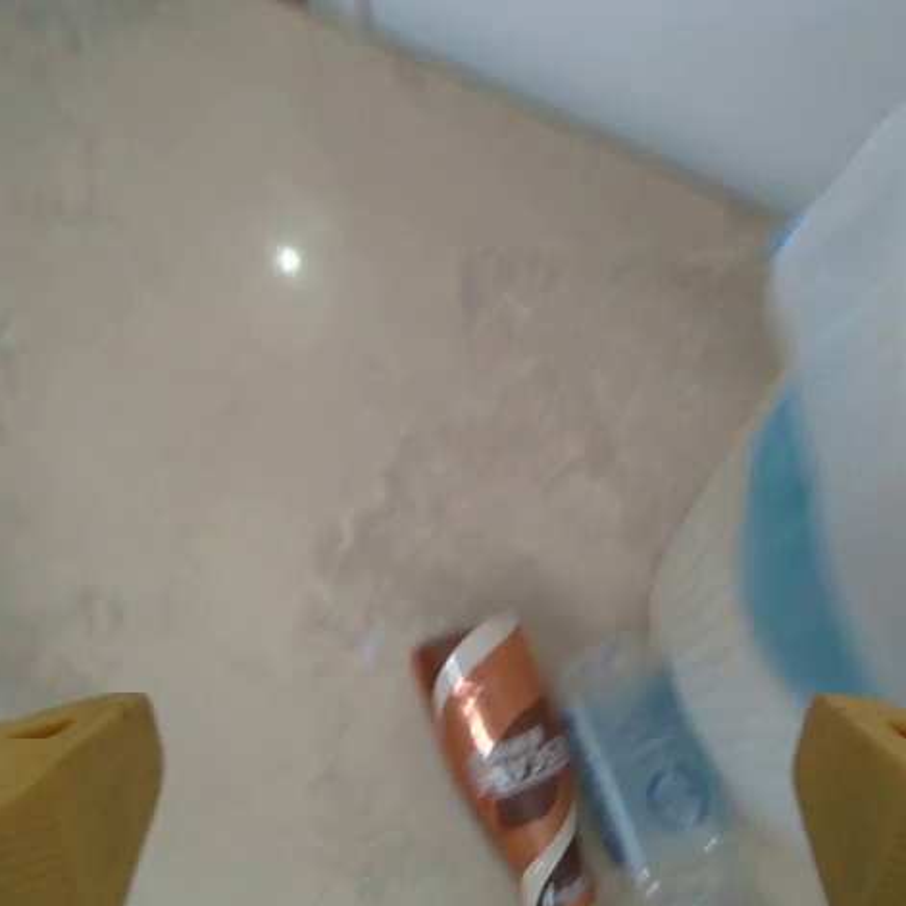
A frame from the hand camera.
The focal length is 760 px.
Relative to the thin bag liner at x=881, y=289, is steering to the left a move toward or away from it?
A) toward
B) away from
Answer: B
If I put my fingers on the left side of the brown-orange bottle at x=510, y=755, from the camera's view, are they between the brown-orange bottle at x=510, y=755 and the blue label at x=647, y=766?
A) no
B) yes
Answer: A
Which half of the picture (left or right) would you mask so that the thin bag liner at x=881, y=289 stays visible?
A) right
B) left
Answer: B
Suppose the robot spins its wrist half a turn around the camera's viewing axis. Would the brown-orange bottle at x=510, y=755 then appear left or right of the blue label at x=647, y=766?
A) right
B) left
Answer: A
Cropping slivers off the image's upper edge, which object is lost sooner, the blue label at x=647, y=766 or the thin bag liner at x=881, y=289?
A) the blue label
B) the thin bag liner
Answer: B
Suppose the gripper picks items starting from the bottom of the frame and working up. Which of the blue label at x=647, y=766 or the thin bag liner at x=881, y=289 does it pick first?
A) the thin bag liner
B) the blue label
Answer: B
